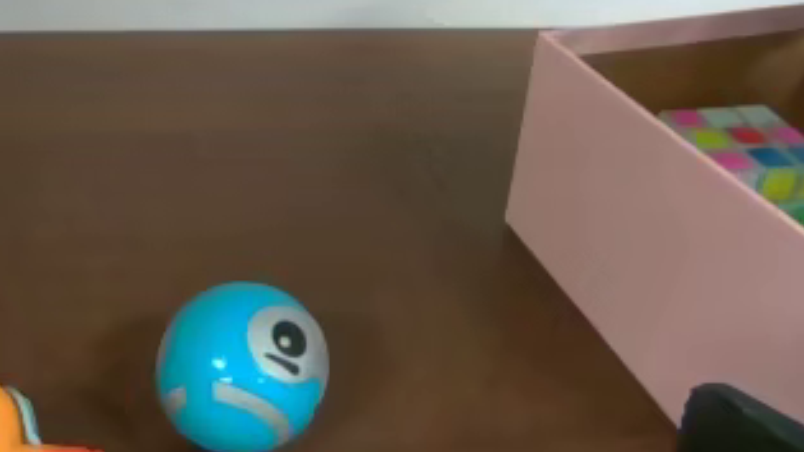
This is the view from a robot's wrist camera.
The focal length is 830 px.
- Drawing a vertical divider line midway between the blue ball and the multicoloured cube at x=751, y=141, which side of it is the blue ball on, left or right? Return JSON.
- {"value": "left"}
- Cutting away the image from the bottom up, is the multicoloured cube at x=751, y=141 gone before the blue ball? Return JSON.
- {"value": "no"}
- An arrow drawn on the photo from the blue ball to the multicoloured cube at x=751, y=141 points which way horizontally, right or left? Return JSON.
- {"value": "right"}
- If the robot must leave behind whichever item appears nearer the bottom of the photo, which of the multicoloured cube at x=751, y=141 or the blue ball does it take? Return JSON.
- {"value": "the multicoloured cube"}
